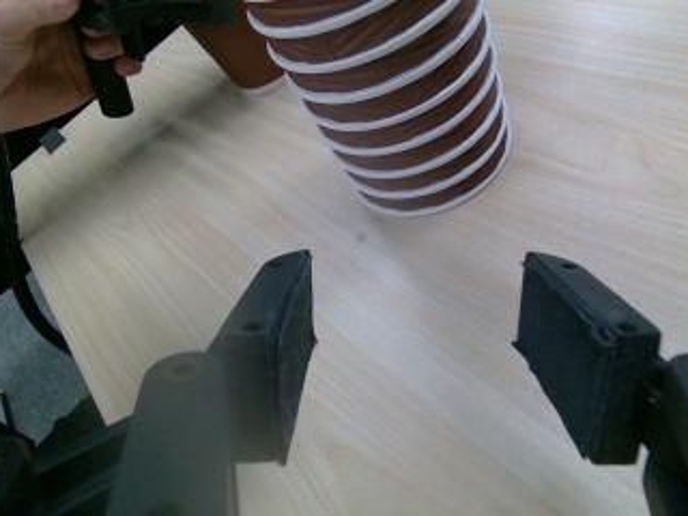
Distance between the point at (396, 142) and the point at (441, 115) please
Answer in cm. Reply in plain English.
Around 2.1cm.

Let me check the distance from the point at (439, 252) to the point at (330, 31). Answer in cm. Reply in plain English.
Roughly 10.3cm.

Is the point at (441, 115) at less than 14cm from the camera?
No

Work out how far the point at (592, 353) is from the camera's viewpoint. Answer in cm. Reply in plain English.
About 7.3cm.

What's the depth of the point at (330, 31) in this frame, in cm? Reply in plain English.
About 15.4cm from the camera.

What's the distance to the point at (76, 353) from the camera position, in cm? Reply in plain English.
28.2cm, roughly.

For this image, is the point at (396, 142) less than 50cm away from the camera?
Yes

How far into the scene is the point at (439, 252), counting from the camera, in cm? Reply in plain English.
About 21.0cm.

